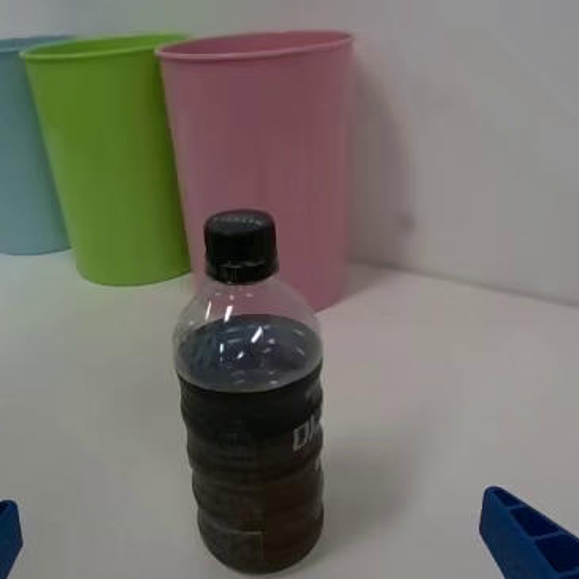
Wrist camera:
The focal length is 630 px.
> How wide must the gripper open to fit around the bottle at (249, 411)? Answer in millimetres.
65 millimetres
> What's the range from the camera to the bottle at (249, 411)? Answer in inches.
10.5 inches
